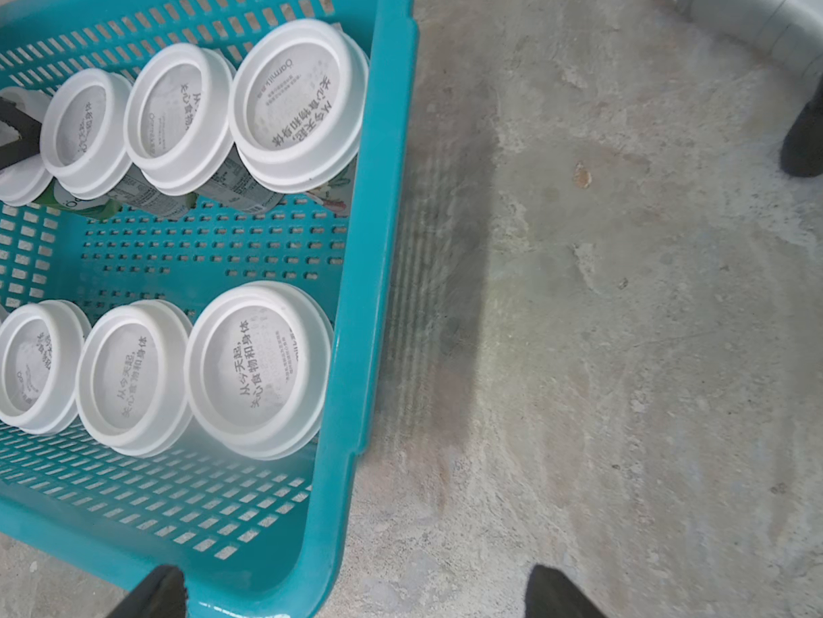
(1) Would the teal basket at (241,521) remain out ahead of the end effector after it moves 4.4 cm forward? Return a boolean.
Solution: true
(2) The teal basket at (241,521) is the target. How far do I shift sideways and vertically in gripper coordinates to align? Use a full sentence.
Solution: To center the teal basket at (241,521) on the tool axis, the gripper moves 5.2 cm left and 7.4 cm down.
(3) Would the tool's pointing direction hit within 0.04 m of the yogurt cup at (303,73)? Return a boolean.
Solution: false
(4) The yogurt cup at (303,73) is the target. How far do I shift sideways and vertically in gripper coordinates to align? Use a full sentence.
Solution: The alignment correction needed for the yogurt cup at (303,73) in the end effector's frame is 2.6 cm left and 9.1 cm up.
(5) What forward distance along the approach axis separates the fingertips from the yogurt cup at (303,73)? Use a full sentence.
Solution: Counting only the direction the gripper points, the yogurt cup at (303,73) is ahead of the jaw tips by 17.9 cm.
